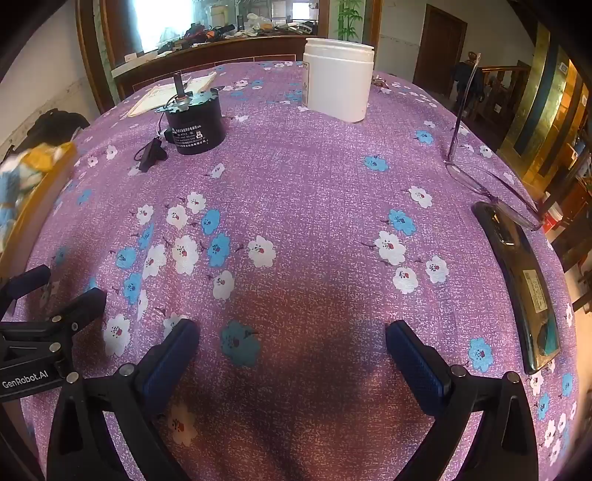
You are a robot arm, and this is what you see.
[request] Is the spot at pixel <192, 231> nearer the camera than the spot at pixel <238, 387> is?
[reply] nope
[request] Depth estimate for the spot at pixel <231, 284>, please. Use m.
[reply] 0.127
[request] What depth would a depth sensor at the camera report for the spot at pixel <115, 294> (m)?
[reply] 0.120
[request] distance from camera to the spot at pixel <444, 258> (m)?
[reply] 0.136
[request] How much further from the lens than the spot at pixel <353, 326> is the spot at pixel <191, 262> (m)?
[reply] 0.024
[request] Estimate the distance that separates the spot at pixel <444, 258> and the spot at pixel <191, 262>. Use m.
[reply] 0.173
[request] Please estimate how far the spot at pixel <353, 326> lies from the spot at pixel <238, 387>. Use m.
[reply] 0.066
